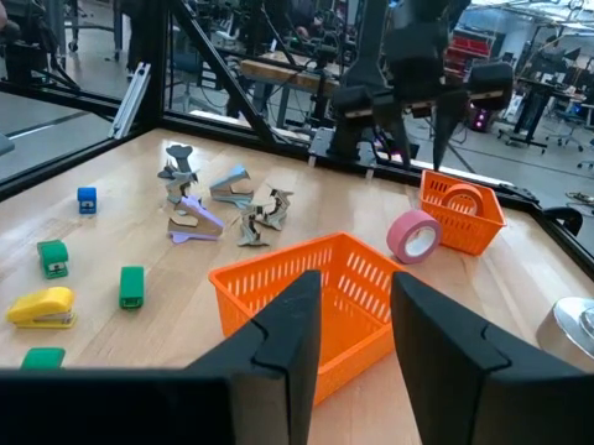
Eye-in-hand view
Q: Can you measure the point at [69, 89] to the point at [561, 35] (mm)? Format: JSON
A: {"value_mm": 4142}
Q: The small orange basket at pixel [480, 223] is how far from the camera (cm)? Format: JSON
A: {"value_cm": 49.8}
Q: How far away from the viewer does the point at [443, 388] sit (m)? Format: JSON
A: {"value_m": 0.069}
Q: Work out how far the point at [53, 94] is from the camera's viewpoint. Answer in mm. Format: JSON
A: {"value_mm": 755}
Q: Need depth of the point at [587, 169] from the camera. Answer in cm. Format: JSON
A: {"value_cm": 370.9}
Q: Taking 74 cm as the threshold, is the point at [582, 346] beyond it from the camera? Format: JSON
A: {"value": false}
